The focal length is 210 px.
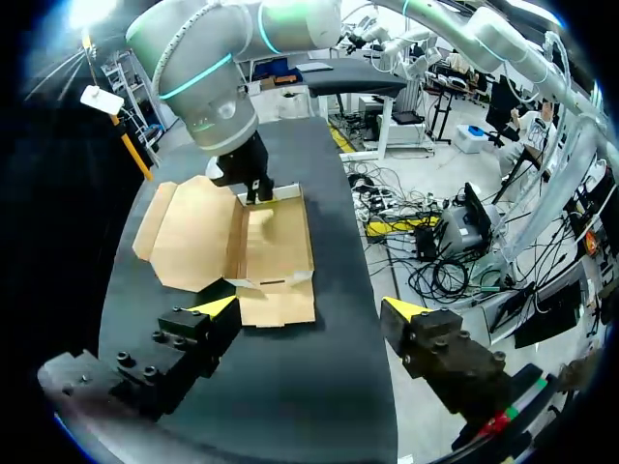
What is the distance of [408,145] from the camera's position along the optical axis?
1661 mm

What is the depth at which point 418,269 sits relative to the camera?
0.983 m

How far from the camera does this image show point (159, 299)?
0.328m

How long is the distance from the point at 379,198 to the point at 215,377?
4.459 feet

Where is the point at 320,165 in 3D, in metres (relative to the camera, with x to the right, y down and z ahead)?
(0.024, -0.158, 0.510)

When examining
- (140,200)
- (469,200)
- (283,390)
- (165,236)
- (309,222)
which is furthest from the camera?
(469,200)

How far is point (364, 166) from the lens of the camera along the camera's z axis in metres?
1.654

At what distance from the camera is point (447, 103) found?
99.96 inches

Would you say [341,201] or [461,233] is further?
[461,233]

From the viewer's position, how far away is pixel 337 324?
290mm

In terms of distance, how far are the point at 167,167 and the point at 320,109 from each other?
1057mm

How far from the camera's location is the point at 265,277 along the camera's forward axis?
0.344m

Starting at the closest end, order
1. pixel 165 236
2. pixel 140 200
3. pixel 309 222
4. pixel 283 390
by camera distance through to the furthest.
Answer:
pixel 283 390, pixel 165 236, pixel 309 222, pixel 140 200

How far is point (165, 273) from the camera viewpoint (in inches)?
10.16

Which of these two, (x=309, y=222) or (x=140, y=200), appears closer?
(x=309, y=222)

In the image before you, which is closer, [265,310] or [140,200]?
[265,310]

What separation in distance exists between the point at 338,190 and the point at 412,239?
2.784 feet

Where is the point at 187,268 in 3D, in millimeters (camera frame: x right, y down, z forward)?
(-200, 66, 281)

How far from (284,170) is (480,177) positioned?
83.75 inches

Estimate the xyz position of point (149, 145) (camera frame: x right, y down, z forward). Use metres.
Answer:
(-1.334, -0.674, 1.191)

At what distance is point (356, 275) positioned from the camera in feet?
1.102

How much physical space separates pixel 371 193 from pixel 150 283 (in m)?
1.361

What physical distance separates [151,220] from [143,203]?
0.374 metres
